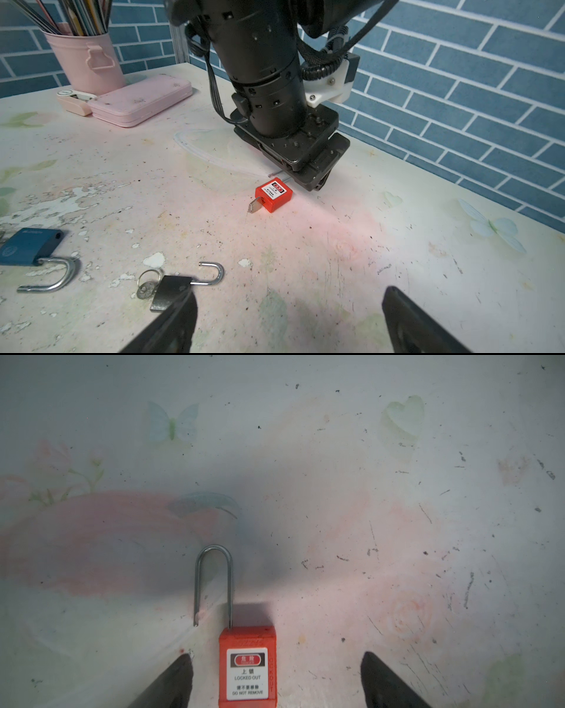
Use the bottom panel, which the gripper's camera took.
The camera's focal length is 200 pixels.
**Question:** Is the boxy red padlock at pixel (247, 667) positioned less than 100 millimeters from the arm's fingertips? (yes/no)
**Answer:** yes

